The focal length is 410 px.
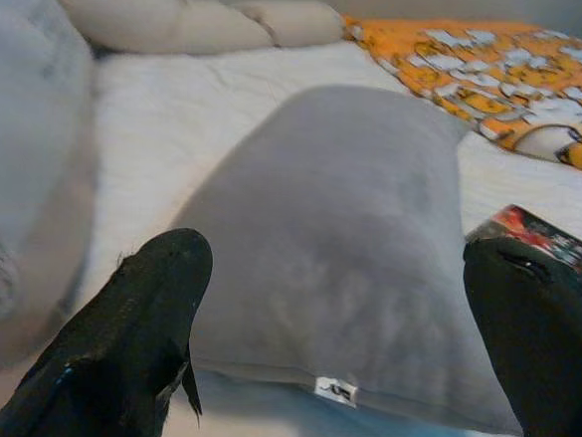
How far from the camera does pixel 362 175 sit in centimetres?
28.6

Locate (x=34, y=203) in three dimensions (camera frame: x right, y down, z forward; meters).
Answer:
(-0.196, -0.011, 0.314)

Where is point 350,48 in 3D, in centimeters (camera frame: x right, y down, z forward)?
(16.0, -45.6, 108.9)

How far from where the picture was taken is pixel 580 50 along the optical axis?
1.163 metres

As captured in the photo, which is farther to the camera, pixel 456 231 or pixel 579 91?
pixel 579 91

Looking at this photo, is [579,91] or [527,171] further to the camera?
[579,91]

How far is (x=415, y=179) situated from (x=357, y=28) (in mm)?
1007

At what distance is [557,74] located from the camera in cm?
97.3

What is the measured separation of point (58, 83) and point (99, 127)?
0.167 metres

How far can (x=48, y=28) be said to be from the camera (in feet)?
1.670

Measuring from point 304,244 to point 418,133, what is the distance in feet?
0.661

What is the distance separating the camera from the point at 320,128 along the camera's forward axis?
34.3 centimetres

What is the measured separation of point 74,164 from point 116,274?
0.384 meters

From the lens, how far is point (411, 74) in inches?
35.72

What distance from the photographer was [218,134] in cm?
63.9

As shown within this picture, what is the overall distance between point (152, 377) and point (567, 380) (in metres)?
0.069

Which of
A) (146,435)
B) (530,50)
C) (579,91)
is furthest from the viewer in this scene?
(530,50)

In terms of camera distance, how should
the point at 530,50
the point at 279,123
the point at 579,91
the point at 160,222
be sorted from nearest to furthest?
the point at 279,123 → the point at 160,222 → the point at 579,91 → the point at 530,50

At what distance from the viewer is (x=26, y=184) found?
0.314m

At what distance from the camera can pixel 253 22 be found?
3.385 ft

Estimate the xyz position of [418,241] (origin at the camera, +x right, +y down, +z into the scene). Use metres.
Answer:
(0.077, 0.014, 0.246)

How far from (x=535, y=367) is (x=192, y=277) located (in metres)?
0.069

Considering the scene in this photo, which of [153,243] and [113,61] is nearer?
[153,243]
